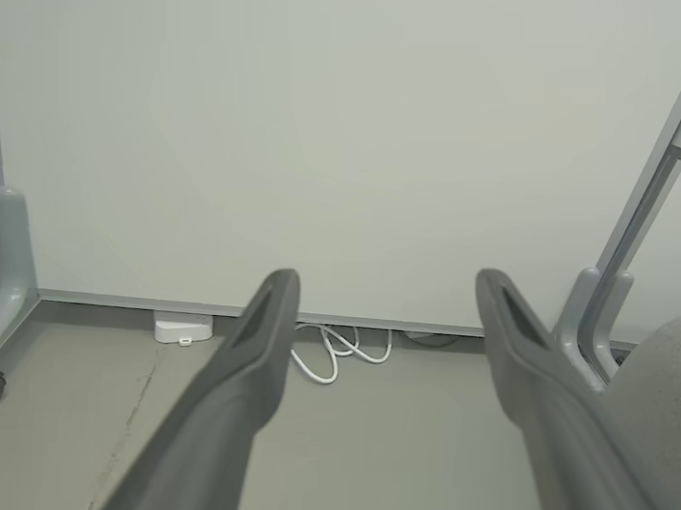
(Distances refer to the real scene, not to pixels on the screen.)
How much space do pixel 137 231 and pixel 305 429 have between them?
0.391 metres

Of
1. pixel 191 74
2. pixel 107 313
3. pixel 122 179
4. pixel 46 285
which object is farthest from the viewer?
pixel 107 313

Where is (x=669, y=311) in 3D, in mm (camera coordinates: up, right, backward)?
(-120, 687, -901)

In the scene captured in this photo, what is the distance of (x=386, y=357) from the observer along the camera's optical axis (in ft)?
2.919

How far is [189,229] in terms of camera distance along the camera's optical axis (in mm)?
751

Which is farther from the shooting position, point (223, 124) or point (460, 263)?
point (460, 263)

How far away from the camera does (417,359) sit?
0.901m

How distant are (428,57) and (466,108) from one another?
0.094m

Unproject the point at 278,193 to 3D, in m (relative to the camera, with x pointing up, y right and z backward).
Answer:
(0.093, -0.091, -0.729)

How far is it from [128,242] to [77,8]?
12.66 inches

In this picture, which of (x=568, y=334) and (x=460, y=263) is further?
(x=568, y=334)

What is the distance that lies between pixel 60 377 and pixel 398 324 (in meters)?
0.536

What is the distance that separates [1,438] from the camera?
63.9 cm

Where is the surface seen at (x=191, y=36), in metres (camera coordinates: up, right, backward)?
(0.278, -0.187, -0.618)

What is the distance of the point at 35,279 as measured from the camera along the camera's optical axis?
77.5 centimetres

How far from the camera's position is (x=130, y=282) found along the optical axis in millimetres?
792

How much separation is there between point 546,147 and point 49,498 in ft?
2.681

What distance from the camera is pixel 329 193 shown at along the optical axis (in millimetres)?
733

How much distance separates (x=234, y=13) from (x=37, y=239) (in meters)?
0.444

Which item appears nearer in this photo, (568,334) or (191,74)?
(191,74)

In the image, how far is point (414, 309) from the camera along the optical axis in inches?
33.68

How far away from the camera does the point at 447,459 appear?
2.321 feet

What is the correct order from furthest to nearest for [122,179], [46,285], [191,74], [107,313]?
[107,313]
[46,285]
[122,179]
[191,74]
